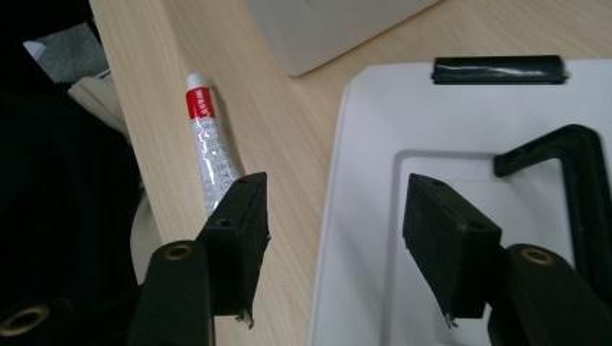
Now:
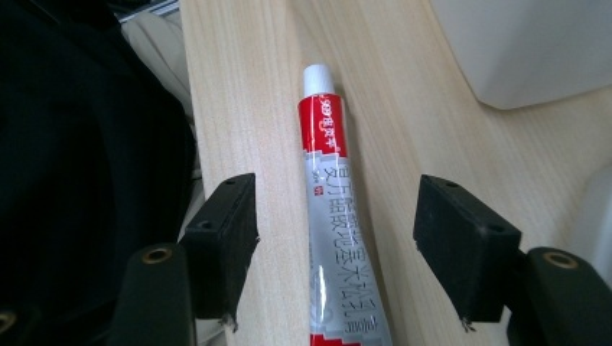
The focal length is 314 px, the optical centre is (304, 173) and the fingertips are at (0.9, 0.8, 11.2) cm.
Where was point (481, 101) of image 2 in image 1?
[287, 74]
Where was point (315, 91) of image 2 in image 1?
[193, 86]
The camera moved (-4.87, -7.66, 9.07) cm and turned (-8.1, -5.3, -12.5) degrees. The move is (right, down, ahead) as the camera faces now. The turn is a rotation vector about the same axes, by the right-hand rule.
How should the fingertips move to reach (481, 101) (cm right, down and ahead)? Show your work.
In image 1: (287, 74)
Lens distortion: small
With the camera's turn undone = (287, 74) rotated by (8.1, 5.3, 12.5) degrees = (344, 24)
Parallax in x = 344 - 481 = -137 px
Pixels from centre = 344 - 304 = 40 px
Depth = (focal length * move right - pixels from centre * move ahead) / parallax = (314 * (-4.87) - 40 * 9.07) / (-137) = (-1529.18 - 362.8) / (-137) = -1891.98 / (-137) = 13.8 cm
Right of the camera = (x - centre x) * depth / focal length = (481 - 304) * 13.8 / 314 = 7.8 cm
Down from the camera = (y - centre y) * depth / focal length = (101 - 173) * 13.8 / 314 = -3.2 cm
From the fingertips = (right, down, depth) - fingertips = (7.8, -3.2, 13.8) - (0.9, 0.8, 11.2) = (6.9, -4.0, 2.6) cm
Between the fingers? no
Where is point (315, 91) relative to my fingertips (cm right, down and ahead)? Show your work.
In image 1: (193, 86)
Lens distortion: small
With the camera's turn undone = (193, 86) rotated by (8.1, 5.3, 12.5) degrees = (246, 19)
Parallax in y = 19 - 91 = -72 px
Pixels from centre = 19 - 173 = -154 px
Depth = (focal length * move down - pixels from centre * move ahead) / parallax = (314 * (-7.66) - (-154) * 9.07) / (-72) = (-2405.24 - (-1396.78)) / (-72) = -1008.46 / (-72) = 14.0 cm
Right of the camera = (x - centre x) * depth / focal length = (315 - 304) * 14.0 / 314 = 0.5 cm
Down from the camera = (y - centre y) * depth / focal length = (91 - 173) * 14.0 / 314 = -3.7 cm
From the fingertips = (right, down, depth) - fingertips = (0.5, -3.7, 14.0) - (0.9, 0.8, 11.2) = (-0.4, -4.5, 2.8) cm
Between the fingers? no
